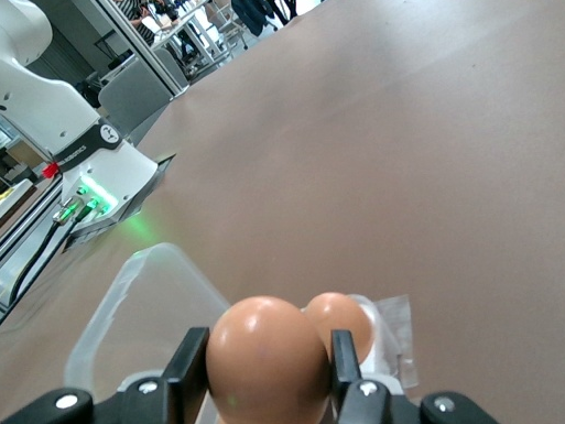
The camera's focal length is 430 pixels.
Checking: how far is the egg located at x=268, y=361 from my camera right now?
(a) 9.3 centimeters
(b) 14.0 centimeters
(b) 14.0 centimeters
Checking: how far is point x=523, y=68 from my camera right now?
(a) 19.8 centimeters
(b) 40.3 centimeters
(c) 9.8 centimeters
(b) 40.3 centimeters
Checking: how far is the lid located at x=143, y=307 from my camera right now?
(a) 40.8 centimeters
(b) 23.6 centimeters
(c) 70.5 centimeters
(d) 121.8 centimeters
(b) 23.6 centimeters
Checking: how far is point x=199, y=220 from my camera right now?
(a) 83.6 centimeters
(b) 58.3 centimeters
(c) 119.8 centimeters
(b) 58.3 centimeters
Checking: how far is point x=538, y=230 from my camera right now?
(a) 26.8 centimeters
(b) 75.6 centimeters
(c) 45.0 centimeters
(a) 26.8 centimeters
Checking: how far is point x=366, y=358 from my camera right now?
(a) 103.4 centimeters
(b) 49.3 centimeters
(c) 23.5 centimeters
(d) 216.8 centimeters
(c) 23.5 centimeters
